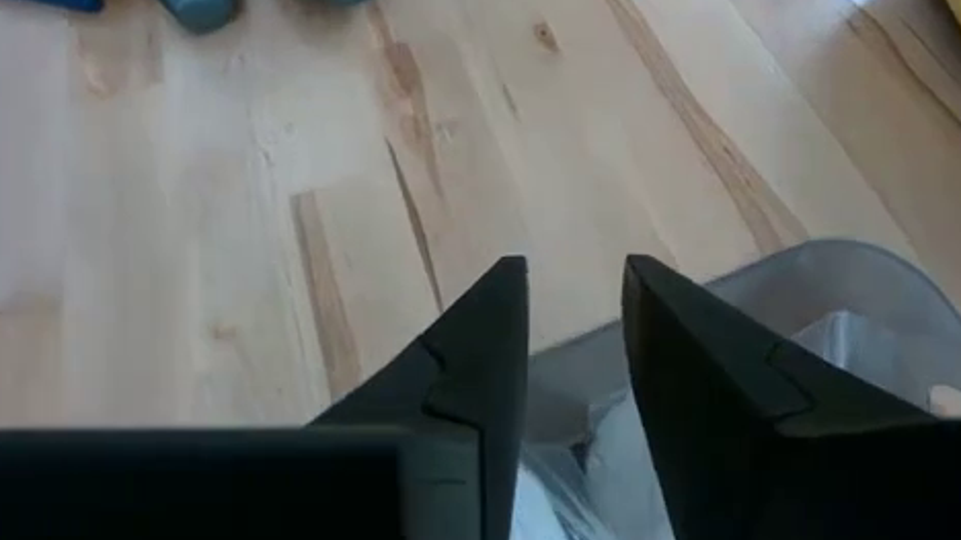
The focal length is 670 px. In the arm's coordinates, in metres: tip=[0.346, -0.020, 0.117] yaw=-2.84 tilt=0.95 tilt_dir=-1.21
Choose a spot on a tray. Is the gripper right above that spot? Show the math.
Tray: pixel (836, 306)
Where the gripper would land: (587, 456)
Offset right in the picture ≈ 0.065 m
Offset up in the picture ≈ 0.023 m
Picture right, in the arm's axes = (cos(yaw), sin(yaw)) = (cos(-2.84), sin(-2.84)) = (-0.955, -0.297)
Picture up, in the arm's axes = (-sin(yaw), cos(yaw)) = (0.297, -0.955)
Move = offset right × picture right + offset up × picture up = 0.065 × (-0.955, -0.297) + 0.023 × (0.297, -0.955) = (-0.055, -0.041) m
New position = tip + move = (0.346, -0.020) + (-0.055, -0.041) = (0.291, -0.061) m
Distance to move = √((-0.055)² + (-0.041)²) = 0.069 m
Lined up (within 0.02 m)? 0.069 ≥ 0.02, so no
